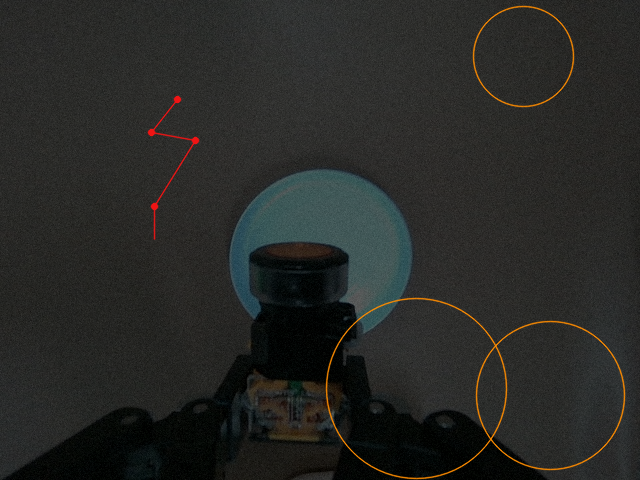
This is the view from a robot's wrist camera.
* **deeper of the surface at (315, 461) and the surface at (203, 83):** the surface at (315, 461)
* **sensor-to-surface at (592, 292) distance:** 45.2cm
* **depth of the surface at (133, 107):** 36.4cm
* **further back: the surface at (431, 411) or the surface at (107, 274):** the surface at (431, 411)
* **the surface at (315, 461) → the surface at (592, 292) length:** 39.1cm
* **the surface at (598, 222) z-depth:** 43.1cm
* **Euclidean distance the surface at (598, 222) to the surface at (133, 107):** 50.4cm
